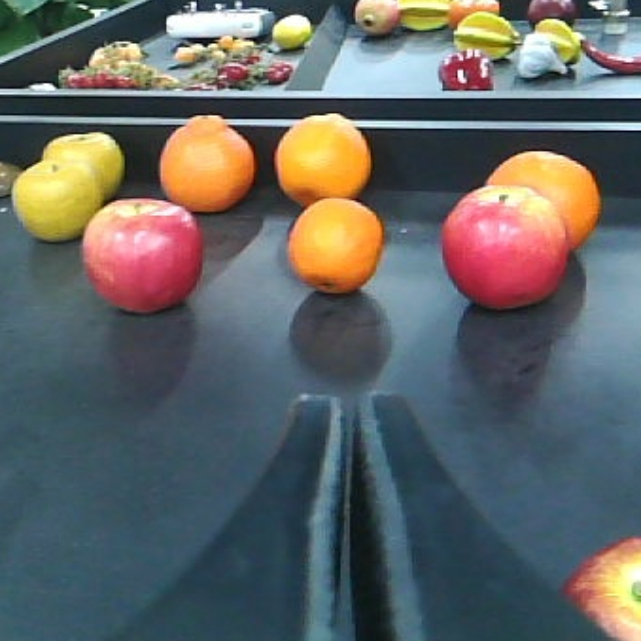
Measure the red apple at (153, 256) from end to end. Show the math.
Real size ≈ 8.9 cm
Edges: (84, 256), (201, 256)
Size in the image = 201 - 84 = 117 px
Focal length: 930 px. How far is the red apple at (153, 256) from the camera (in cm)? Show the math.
Distance from the camera = focal length · real size / size in the image = 930 · 8.9 / 117 = 70.7 cm
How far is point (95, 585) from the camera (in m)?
0.48
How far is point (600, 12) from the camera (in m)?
1.59
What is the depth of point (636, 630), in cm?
34.2
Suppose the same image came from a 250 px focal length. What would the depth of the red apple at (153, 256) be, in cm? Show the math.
Distance from the camera = focal length · real size / size in the image = 250 · 8.9 / 117 = 19.0 cm
